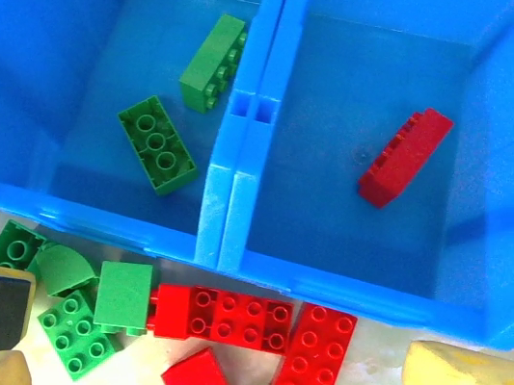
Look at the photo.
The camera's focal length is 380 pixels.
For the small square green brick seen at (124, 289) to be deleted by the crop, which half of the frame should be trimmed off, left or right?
Left.
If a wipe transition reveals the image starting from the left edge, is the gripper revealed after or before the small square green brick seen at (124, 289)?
After.
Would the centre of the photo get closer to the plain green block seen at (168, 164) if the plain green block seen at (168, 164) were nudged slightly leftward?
No.
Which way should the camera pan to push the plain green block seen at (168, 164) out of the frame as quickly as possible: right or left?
Right.
